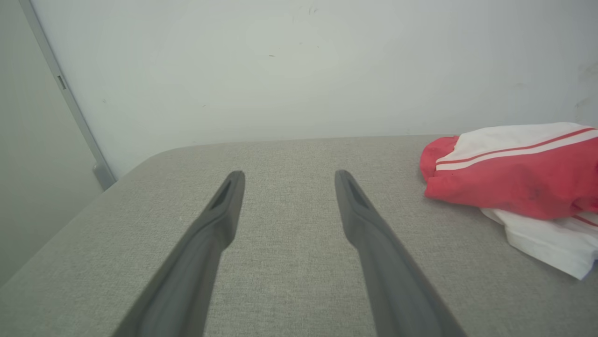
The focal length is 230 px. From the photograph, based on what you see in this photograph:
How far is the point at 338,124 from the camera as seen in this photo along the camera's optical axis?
25.94 inches

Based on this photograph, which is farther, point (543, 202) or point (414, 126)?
point (414, 126)

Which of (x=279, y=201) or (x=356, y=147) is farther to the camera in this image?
(x=356, y=147)

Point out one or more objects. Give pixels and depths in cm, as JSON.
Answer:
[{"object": "garment", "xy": [518, 173], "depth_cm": 22.5}]

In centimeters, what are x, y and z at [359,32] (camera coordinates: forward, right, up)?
(54.5, 15.1, 31.0)

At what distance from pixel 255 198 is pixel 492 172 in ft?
0.931

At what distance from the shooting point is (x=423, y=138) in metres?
0.461

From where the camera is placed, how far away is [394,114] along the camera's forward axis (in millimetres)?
636

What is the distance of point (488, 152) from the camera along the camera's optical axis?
265 mm

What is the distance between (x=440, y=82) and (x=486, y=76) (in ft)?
0.388

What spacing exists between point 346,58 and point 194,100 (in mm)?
435

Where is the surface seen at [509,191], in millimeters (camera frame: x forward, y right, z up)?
(227, 218, -31)

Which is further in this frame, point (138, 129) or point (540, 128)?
point (138, 129)

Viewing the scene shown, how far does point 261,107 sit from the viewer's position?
2.127 feet

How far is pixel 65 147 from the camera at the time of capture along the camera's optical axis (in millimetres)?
639

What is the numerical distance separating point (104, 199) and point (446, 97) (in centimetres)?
79.7

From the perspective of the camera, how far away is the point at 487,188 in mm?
237

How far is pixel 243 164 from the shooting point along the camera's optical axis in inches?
16.22
